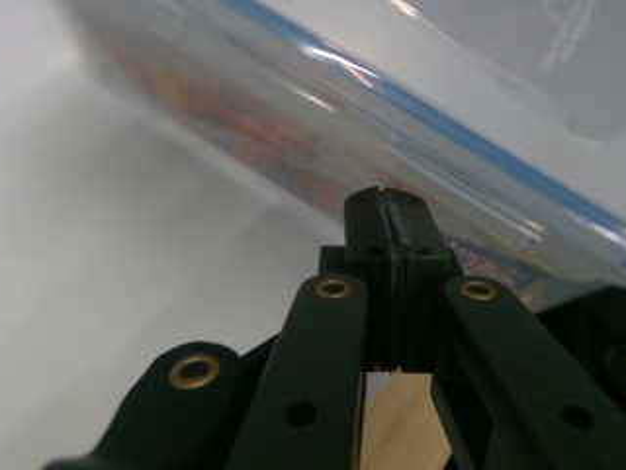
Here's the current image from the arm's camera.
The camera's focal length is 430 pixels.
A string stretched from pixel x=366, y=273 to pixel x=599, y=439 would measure 4.9 cm.
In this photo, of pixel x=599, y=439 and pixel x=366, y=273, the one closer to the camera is pixel x=599, y=439.
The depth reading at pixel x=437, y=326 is 8.2 cm.
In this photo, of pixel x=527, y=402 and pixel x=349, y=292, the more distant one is pixel x=349, y=292.
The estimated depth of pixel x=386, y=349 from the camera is 8.7 cm.
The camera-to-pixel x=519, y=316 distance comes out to 6.8 cm.
